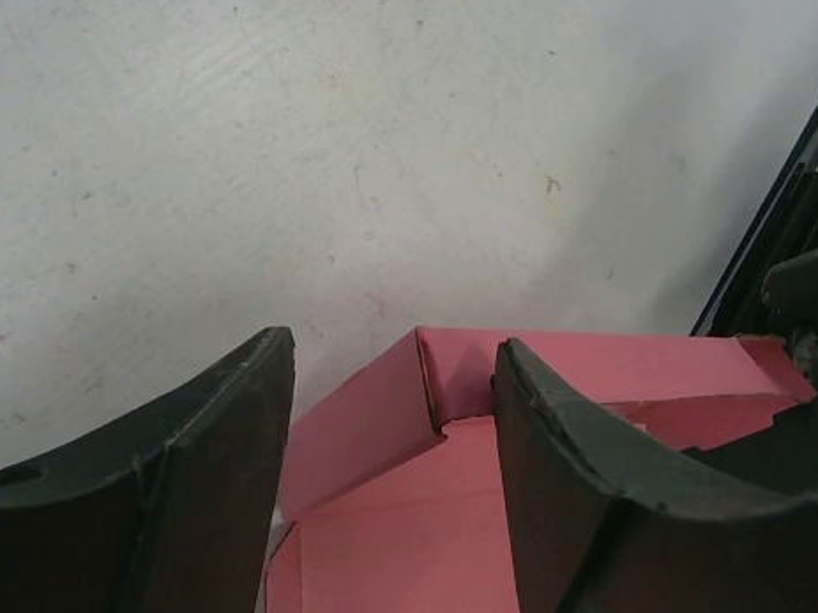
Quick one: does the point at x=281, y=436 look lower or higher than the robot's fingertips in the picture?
Lower.
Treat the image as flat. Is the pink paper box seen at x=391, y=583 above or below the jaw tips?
Below.
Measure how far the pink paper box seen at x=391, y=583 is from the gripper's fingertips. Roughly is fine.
Approximately 11 centimeters.
